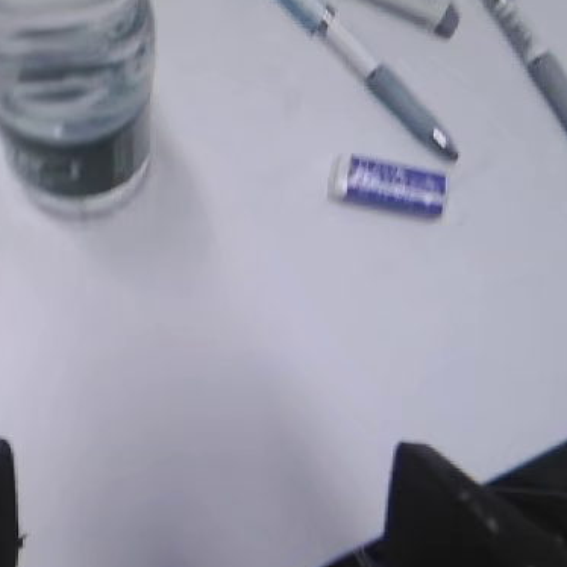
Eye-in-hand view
### How long do you think the blue-and-white eraser is? Measure in centimetres.
5.0

### What's the camera's distance to the blue-and-white eraser? Measure in centimetres.
32.4

